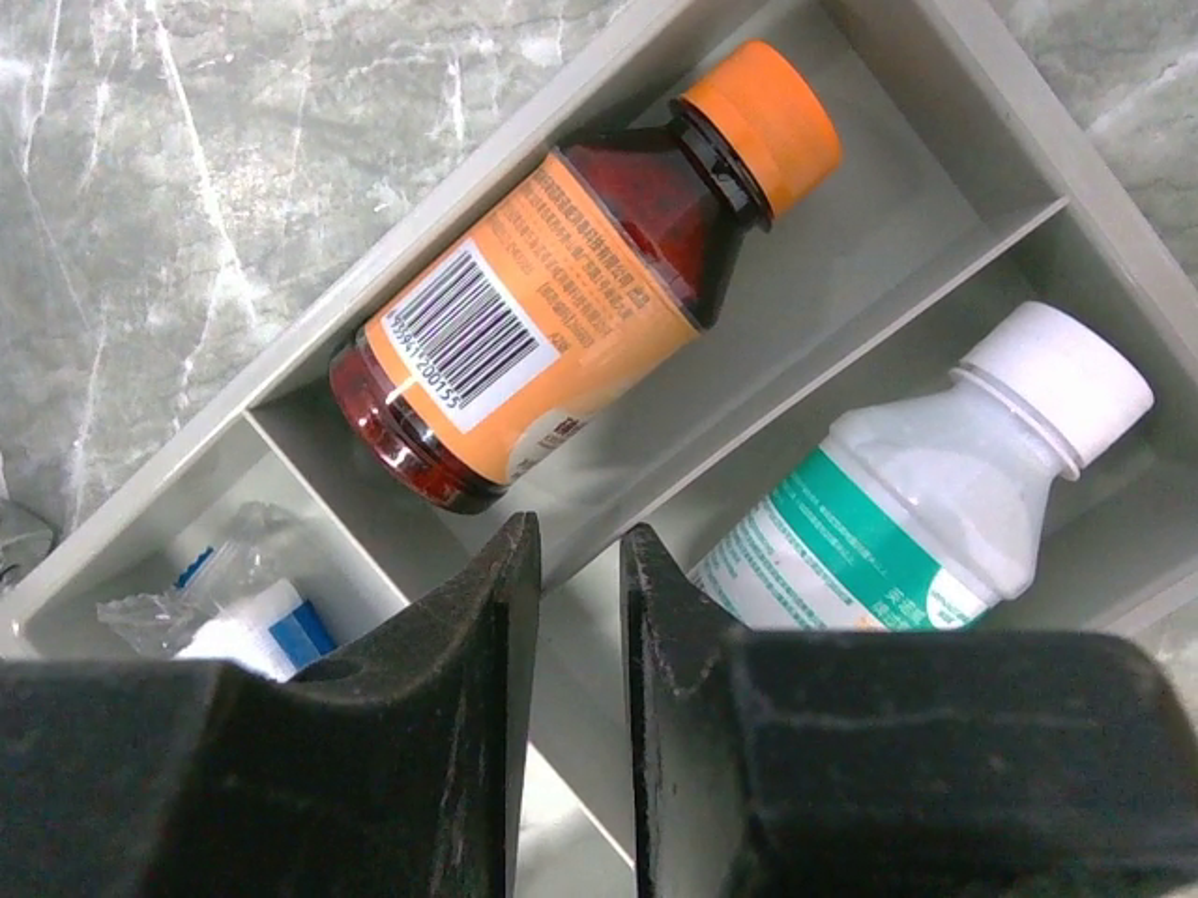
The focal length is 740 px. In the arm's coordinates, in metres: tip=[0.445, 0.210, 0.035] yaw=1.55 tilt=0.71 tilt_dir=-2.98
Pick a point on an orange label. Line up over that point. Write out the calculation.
Orange label: pixel (538, 317)
Going straight down, the gripper lands at: (616, 494)
Offset right in the picture ≈ -0.008 m
Offset up in the picture ≈ 0.043 m
Picture right, in the arm's axes = (cos(yaw), sin(yaw)) = (cos(1.55), sin(1.55)) = (0.021, 1.000)
Picture up, in the arm's axes = (-sin(yaw), cos(yaw)) = (-1.000, 0.021)
Move = offset right × picture right + offset up × picture up = -0.008 × (0.021, 1.000) + 0.043 × (-1.000, 0.021) = (-0.043, -0.007) m
Target = tip + move = (0.445, 0.210) + (-0.043, -0.007) = (0.402, 0.203) m
Distance to move = √((-0.043)² + (-0.007)²) = 0.044 m
Lined up before the move (within 0.02 m)? 0.044 ≥ 0.02, so no
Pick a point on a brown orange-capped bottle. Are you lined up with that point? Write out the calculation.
Brown orange-capped bottle: pixel (596, 270)
Going straight down, the gripper lands at: (616, 494)
Offset right in the picture ≈ 0.002 m
Offset up in the picture ≈ 0.050 m
Picture right, in the arm's axes = (cos(yaw), sin(yaw)) = (cos(1.55), sin(1.55)) = (0.021, 1.000)
Picture up, in the arm's axes = (-sin(yaw), cos(yaw)) = (-1.000, 0.021)
Move = offset right × picture right + offset up × picture up = 0.002 × (0.021, 1.000) + 0.050 × (-1.000, 0.021) = (-0.050, 0.003) m
Target = tip + move = (0.445, 0.210) + (-0.050, 0.003) = (0.395, 0.213) m
Distance to move = √((-0.050)² + 0.003²) = 0.050 m
Lined up (within 0.02 m)? 0.050 ≥ 0.02, so no
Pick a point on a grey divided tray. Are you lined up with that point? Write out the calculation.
Grey divided tray: pixel (970, 204)
Going straight down, the gripper lands at: (616, 494)
Offset right in the picture ≈ 0.075 m
Offset up in the picture ≈ 0.067 m
Picture right, in the arm's axes = (cos(yaw), sin(yaw)) = (cos(1.55), sin(1.55)) = (0.021, 1.000)
Picture up, in the arm's axes = (-sin(yaw), cos(yaw)) = (-1.000, 0.021)
Move = offset right × picture right + offset up × picture up = 0.075 × (0.021, 1.000) + 0.067 × (-1.000, 0.021) = (-0.065, 0.076) m
Target = tip + move = (0.445, 0.210) + (-0.065, 0.076) = (0.380, 0.286) m
Distance to move = √((-0.065)² + 0.076²) = 0.100 m
Lined up (within 0.02 m)? 0.100 ≥ 0.02, so no
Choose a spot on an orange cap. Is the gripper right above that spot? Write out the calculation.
Orange cap: pixel (755, 98)
Going straight down, the gripper lands at: (616, 494)
Offset right in the picture ≈ 0.027 m
Offset up in the picture ≈ 0.079 m
Picture right, in the arm's axes = (cos(yaw), sin(yaw)) = (cos(1.55), sin(1.55)) = (0.021, 1.000)
Picture up, in the arm's axes = (-sin(yaw), cos(yaw)) = (-1.000, 0.021)
Move = offset right × picture right + offset up × picture up = 0.027 × (0.021, 1.000) + 0.079 × (-1.000, 0.021) = (-0.078, 0.029) m
Target = tip + move = (0.445, 0.210) + (-0.078, 0.029) = (0.367, 0.239) m
Distance to move = √((-0.078)² + 0.029²) = 0.083 m
Lined up (within 0.02 m)? 0.083 ≥ 0.02, so no
